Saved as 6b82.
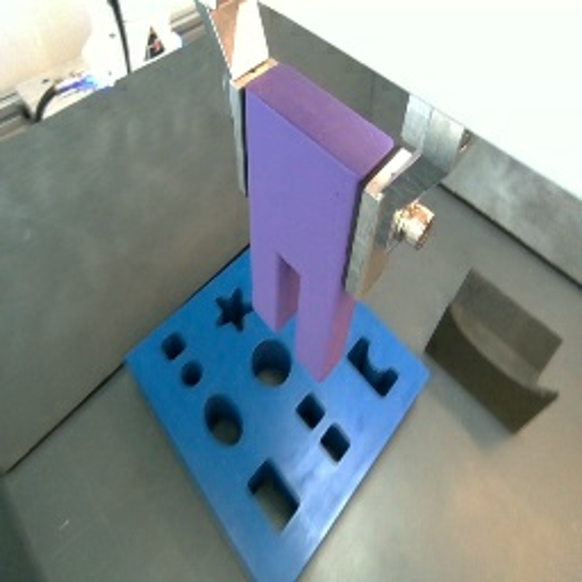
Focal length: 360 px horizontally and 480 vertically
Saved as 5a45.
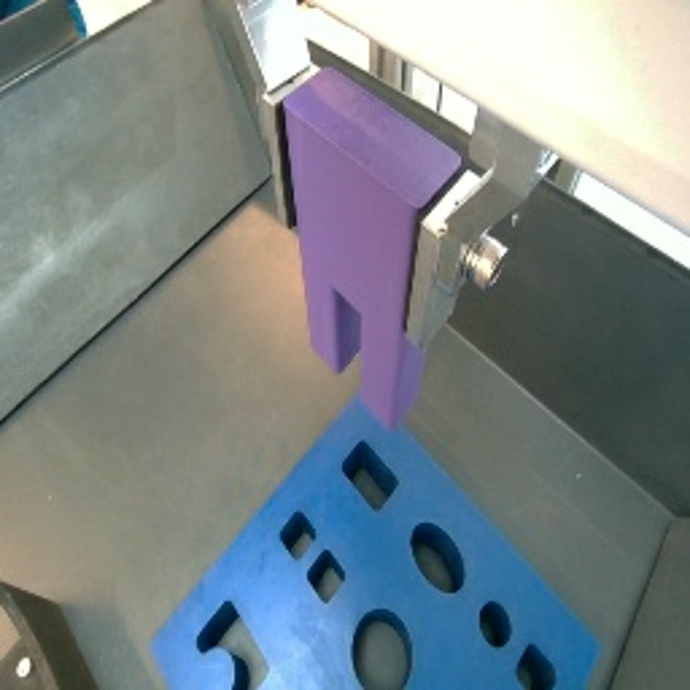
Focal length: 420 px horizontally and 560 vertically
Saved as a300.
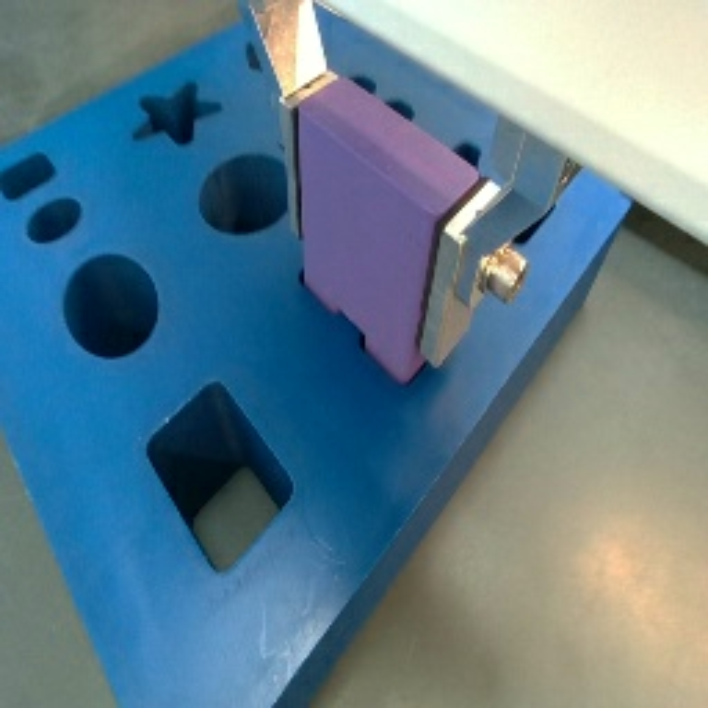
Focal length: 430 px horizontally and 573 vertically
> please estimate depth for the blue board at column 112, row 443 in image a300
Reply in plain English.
Measured from the camera, the blue board at column 112, row 443 in image a300 is 13.5 centimeters away.
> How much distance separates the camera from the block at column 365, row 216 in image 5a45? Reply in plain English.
Along the camera's viewing axis, the block at column 365, row 216 in image 5a45 is 11.9 centimeters out.
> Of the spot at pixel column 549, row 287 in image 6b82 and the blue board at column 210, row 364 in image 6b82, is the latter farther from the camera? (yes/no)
No.
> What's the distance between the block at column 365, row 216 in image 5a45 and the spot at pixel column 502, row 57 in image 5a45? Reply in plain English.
The 3D distance between the block at column 365, row 216 in image 5a45 and the spot at pixel column 502, row 57 in image 5a45 comes to 5.3 centimeters.
